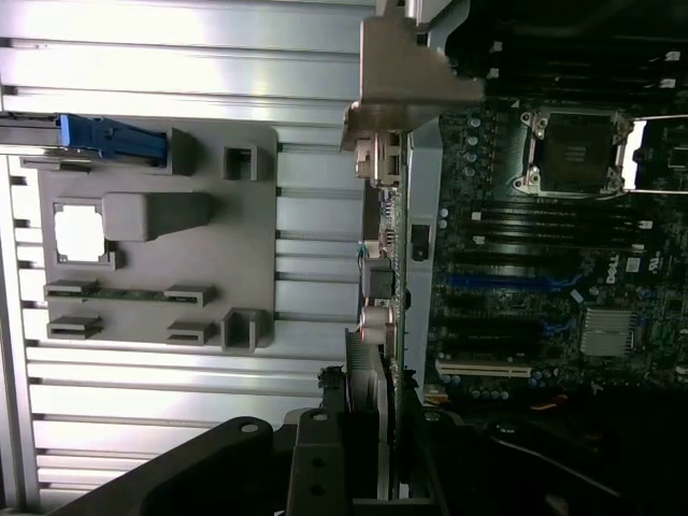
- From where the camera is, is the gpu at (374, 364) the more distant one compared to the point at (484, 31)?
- No
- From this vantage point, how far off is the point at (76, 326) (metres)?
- 0.384 metres
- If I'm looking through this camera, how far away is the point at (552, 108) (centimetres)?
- 35.7 centimetres
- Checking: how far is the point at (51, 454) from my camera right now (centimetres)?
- 44.4 centimetres
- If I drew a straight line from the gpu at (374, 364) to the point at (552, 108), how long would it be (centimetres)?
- 32.3 centimetres
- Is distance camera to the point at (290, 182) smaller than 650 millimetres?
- Yes
